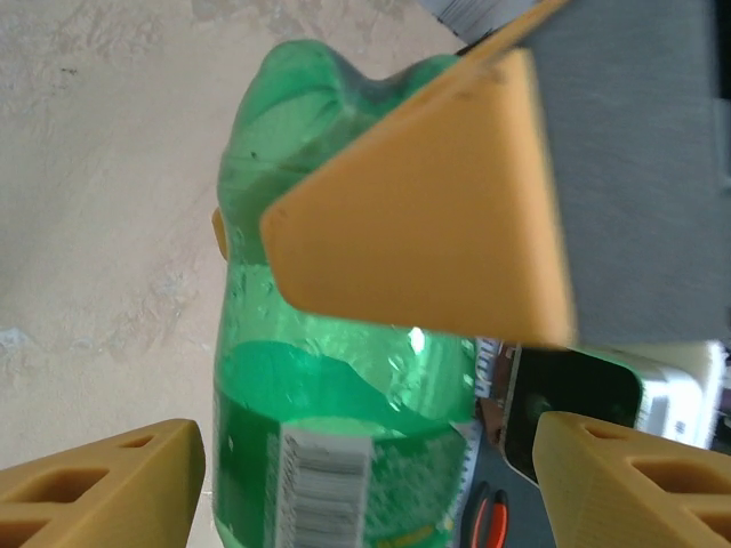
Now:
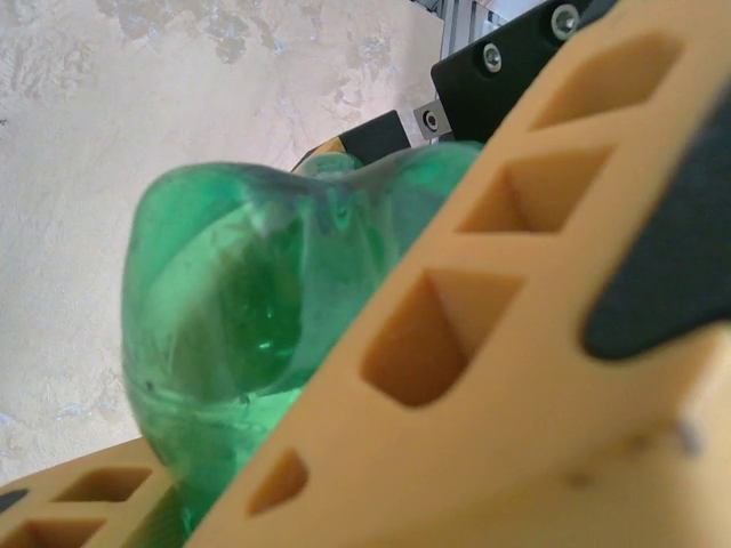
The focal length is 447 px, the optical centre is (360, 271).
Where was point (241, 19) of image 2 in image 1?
[299, 22]
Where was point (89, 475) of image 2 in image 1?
on the gripper
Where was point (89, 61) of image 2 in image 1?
[158, 33]
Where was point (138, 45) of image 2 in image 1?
[204, 27]
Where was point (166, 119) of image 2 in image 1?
[217, 97]
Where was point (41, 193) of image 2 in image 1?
[94, 141]
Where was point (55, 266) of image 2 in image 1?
[94, 209]
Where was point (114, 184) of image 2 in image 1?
[160, 146]
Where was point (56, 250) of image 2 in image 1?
[98, 195]
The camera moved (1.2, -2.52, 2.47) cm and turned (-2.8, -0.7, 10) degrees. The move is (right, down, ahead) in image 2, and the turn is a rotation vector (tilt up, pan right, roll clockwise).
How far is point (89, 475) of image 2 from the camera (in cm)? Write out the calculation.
In image 1: it moves with the camera, so can't triangulate
Depth ≈ 6.9 cm
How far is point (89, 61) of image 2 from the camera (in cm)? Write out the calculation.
In image 1: (158, 33)
Lens distortion: small
With the camera's turn undone = (158, 33) rotated by (2.8, 0.7, -10) degrees = (119, 45)
Parallax in x = 119 - 89 = 30 px
Pixels from centre = 119 - 360 = -241 px
Depth = (focal length * move right - pixels from centre * move ahead) / parallax = (447 * 1.2 - (-241) * 2.47) / 30 = (536.4 - (-595.27)) / 30 = 1131.67 / 30 = 37.7 cm
